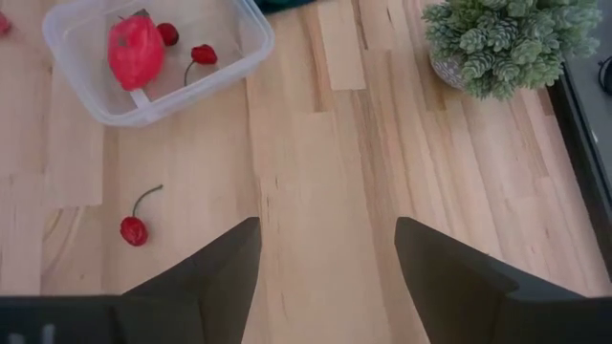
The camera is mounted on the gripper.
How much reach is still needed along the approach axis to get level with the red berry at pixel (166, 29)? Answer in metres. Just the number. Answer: 0.249
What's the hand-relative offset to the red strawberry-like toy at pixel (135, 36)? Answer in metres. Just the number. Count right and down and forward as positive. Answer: [-0.159, -0.075, +0.200]
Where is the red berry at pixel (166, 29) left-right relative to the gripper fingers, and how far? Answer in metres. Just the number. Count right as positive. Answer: -0.150
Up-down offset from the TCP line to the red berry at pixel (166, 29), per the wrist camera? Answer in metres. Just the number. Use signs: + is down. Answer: -0.085
